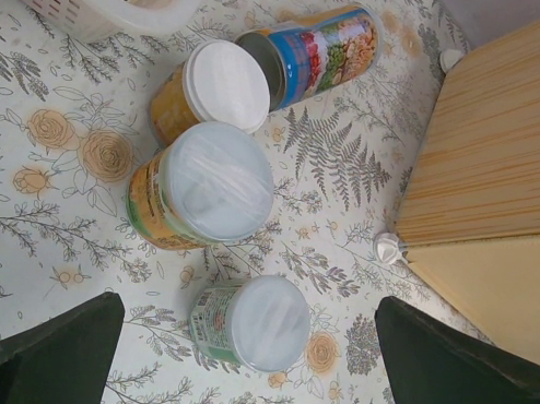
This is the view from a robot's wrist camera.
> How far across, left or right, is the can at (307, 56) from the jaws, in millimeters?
right 47mm
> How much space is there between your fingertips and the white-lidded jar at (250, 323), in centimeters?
around 13.9cm
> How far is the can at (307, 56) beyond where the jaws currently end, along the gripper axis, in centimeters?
around 25.8cm
